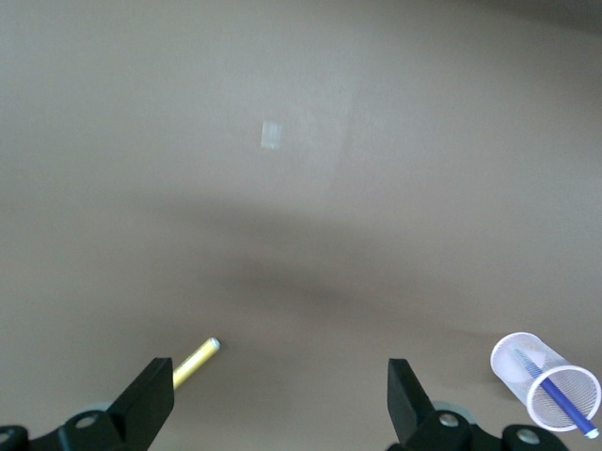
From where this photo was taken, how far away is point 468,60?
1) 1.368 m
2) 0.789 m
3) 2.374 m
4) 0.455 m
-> 4) 0.455 m
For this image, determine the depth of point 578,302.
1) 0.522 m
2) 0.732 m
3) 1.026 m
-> 1) 0.522 m
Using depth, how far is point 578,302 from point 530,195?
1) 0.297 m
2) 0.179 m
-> 2) 0.179 m
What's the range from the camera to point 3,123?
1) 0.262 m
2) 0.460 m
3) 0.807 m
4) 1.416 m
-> 2) 0.460 m
